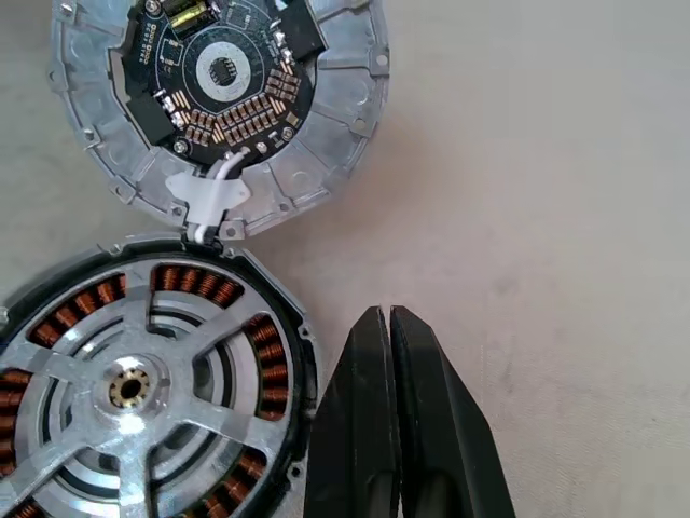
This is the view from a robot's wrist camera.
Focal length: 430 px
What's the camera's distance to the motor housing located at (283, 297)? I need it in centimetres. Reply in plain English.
Seen from the camera, the motor housing located at (283, 297) lies at a depth of 12.2cm.

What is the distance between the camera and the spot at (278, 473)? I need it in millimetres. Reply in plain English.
The spot at (278, 473) lies at roughly 102mm from the camera.

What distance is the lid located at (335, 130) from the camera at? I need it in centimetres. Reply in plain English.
Looking through the camera, the lid located at (335, 130) is about 12.0cm away.

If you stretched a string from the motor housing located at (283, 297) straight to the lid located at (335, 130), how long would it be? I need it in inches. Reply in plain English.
Measured point to point, the motor housing located at (283, 297) and the lid located at (335, 130) are 2.0in apart.

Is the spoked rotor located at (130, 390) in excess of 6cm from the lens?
yes

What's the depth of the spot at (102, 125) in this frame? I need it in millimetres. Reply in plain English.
The range from the camera to the spot at (102, 125) is 120mm.

